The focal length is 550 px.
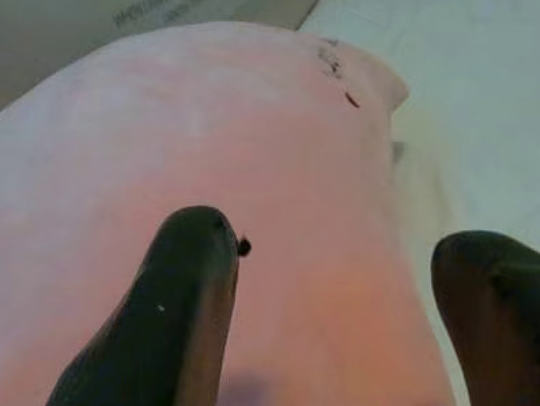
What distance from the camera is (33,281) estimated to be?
0.520 ft

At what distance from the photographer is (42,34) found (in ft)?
1.35

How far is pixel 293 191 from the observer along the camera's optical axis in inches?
7.74

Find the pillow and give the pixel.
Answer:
(267, 290)

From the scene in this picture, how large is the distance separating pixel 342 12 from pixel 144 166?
0.72 meters

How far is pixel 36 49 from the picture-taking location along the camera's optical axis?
40.7 cm

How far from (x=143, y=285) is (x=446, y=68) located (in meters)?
0.58

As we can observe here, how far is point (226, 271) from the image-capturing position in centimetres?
9.9

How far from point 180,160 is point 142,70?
86 millimetres

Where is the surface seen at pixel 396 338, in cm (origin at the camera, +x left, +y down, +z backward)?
(-3.6, 3.9, -15.8)

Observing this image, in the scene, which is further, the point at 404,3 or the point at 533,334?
the point at 404,3

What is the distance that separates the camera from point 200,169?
19.6 cm

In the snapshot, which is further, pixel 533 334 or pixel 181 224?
pixel 181 224

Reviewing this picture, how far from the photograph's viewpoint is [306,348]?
0.478ft

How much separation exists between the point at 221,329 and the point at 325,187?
0.394ft

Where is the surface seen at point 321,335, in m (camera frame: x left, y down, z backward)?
(-0.014, 0.036, -0.150)

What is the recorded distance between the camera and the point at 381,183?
0.783ft

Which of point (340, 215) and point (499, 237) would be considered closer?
point (499, 237)
